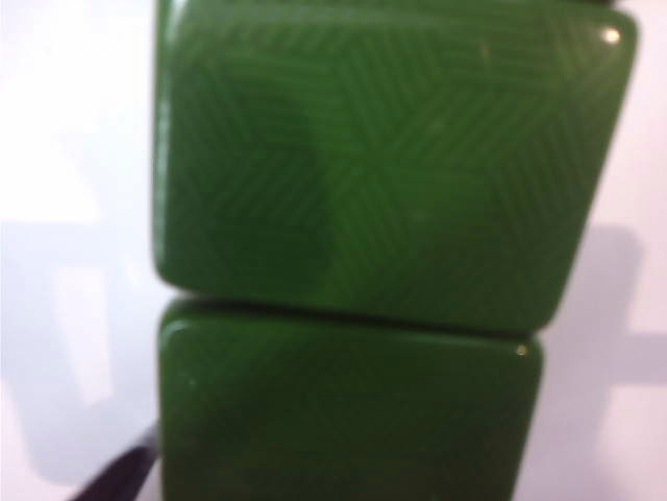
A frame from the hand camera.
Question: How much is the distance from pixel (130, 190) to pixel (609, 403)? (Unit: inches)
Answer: Close to 4.4 in.

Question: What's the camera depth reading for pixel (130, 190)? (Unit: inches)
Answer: About 3.7 in from the camera.

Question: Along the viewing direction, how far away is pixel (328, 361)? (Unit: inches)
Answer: Depth: 2.1 in.

